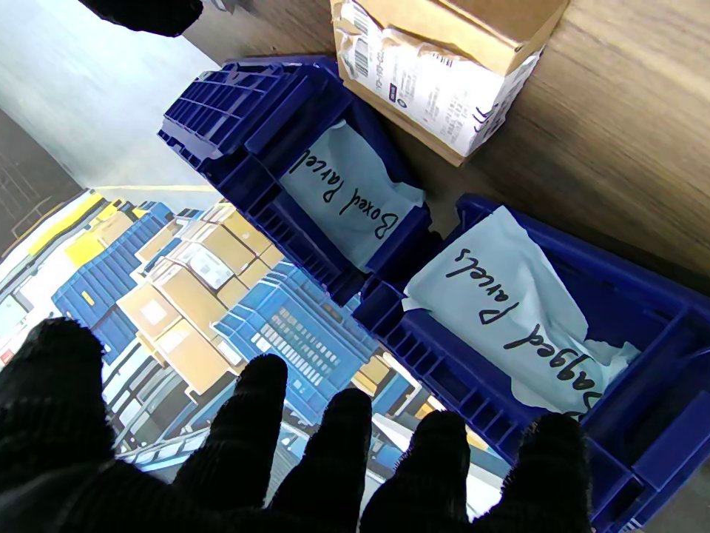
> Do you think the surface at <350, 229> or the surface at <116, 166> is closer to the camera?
The surface at <350, 229>.
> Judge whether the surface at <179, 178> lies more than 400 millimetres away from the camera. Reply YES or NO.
YES.
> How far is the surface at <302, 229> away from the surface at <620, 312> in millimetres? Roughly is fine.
About 232 millimetres.
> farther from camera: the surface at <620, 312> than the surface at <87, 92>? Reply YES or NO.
NO.
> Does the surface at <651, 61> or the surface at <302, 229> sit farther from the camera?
The surface at <302, 229>.
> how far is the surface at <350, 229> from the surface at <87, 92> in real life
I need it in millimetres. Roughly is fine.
About 655 millimetres.
